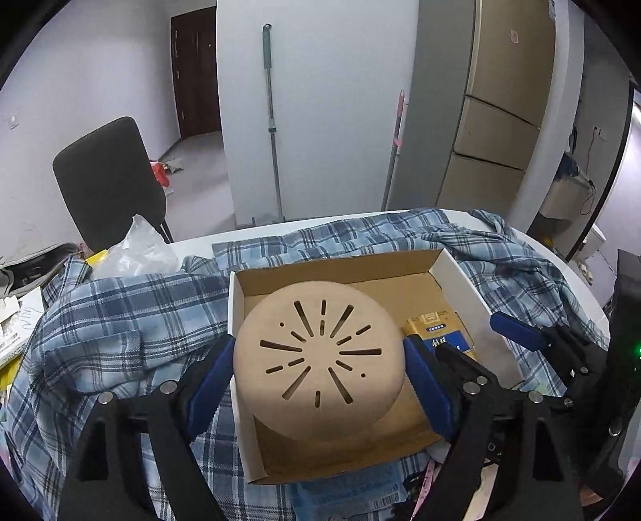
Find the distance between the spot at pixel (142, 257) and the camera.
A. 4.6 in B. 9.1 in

B

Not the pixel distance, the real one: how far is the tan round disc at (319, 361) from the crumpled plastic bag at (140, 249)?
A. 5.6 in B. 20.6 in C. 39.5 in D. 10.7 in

D

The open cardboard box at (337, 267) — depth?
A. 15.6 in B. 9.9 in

B

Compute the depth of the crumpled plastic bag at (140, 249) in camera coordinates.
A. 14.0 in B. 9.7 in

B

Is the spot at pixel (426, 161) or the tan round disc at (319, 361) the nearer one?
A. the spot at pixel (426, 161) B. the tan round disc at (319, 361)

B

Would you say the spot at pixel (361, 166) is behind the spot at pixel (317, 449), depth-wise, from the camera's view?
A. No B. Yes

B

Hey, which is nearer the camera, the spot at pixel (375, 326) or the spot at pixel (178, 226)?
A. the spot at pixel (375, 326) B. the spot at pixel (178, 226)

A

